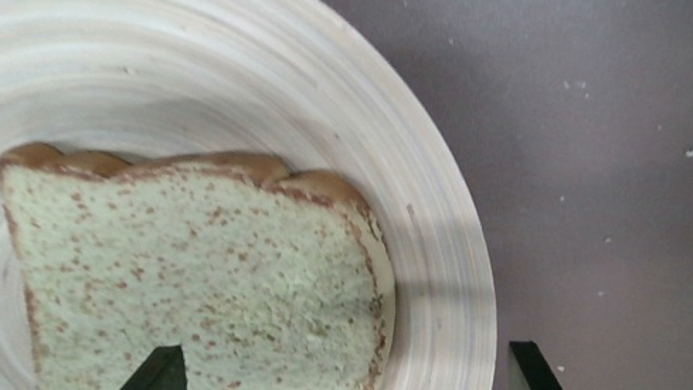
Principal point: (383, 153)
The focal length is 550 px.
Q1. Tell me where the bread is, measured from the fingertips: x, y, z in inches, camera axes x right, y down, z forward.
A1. (-1.7, -0.9, 1.4)

